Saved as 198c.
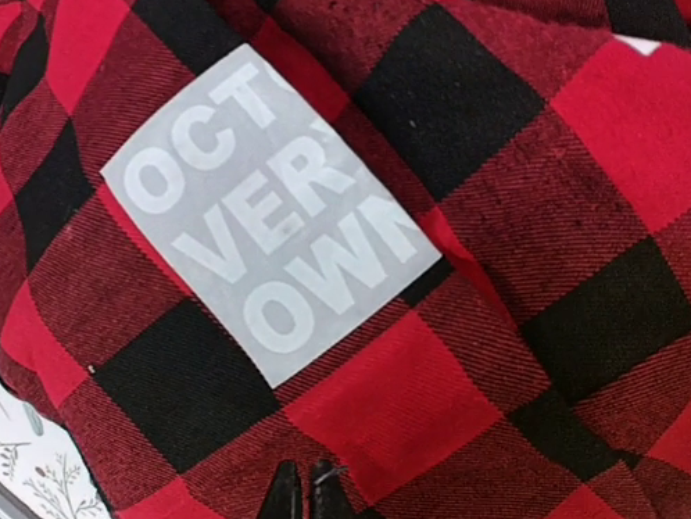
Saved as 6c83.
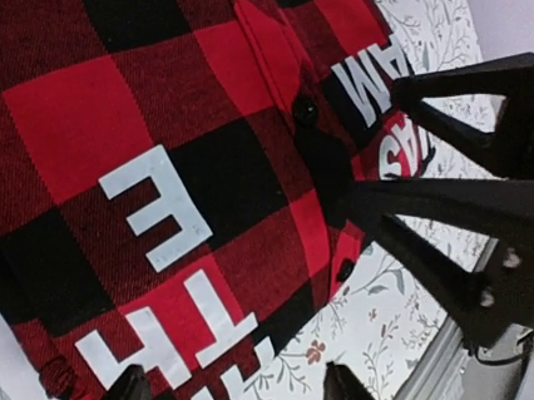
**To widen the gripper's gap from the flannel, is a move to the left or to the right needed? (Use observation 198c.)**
left

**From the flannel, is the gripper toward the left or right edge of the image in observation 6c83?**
right

